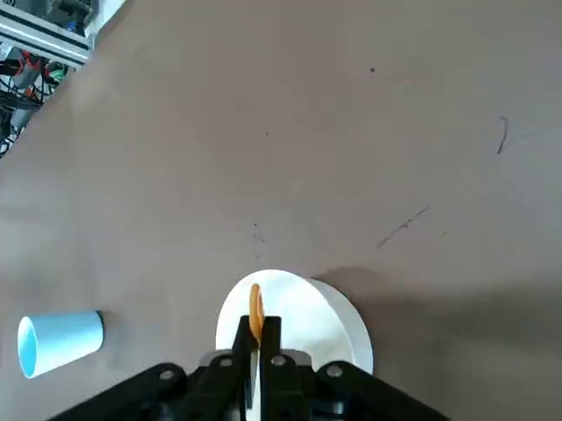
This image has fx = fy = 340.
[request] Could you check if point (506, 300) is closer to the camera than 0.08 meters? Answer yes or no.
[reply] No.
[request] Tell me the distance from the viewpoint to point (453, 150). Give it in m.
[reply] I'd estimate 0.204 meters.
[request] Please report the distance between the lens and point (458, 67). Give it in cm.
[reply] The camera is 20.5 centimeters from point (458, 67).
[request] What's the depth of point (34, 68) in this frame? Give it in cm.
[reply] Looks like 71.5 centimeters.
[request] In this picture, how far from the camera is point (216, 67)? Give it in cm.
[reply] About 35.4 centimeters.
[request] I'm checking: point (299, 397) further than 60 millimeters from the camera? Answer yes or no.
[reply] Yes.
